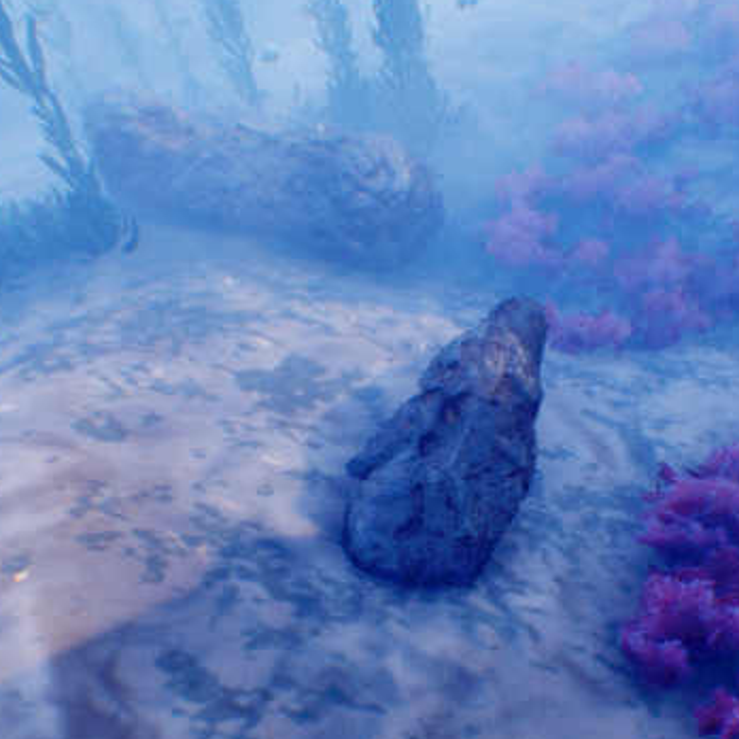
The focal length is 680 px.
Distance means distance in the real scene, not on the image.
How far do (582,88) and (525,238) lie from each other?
21.1 feet

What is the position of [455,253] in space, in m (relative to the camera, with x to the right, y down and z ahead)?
(1.66, -2.05, 13.01)

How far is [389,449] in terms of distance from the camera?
649cm

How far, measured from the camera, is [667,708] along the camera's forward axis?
4007 mm

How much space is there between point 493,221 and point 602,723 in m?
10.3

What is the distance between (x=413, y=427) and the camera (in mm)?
5674

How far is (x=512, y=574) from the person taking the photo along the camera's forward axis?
5.39 meters

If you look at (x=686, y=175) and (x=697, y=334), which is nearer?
(x=697, y=334)

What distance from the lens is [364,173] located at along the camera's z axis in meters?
11.7

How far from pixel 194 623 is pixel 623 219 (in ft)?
37.7

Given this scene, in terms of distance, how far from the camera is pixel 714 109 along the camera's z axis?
1366cm

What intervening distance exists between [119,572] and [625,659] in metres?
3.56

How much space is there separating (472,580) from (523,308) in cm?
252

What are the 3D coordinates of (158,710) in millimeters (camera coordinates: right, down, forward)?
(-1136, 1852, 3565)

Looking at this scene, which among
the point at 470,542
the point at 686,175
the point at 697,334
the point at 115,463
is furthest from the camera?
the point at 686,175

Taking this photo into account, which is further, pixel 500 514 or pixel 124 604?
pixel 500 514

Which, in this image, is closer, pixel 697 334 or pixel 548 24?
pixel 697 334

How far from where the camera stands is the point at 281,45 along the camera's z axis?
29.0 meters

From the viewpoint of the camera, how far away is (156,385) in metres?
7.42

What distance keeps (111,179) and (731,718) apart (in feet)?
44.0

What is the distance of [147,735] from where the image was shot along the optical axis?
3.40 meters

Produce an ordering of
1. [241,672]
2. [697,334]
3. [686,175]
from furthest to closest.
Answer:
[686,175]
[697,334]
[241,672]

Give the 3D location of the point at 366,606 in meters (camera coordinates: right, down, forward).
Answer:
(-0.02, 1.73, 4.74)
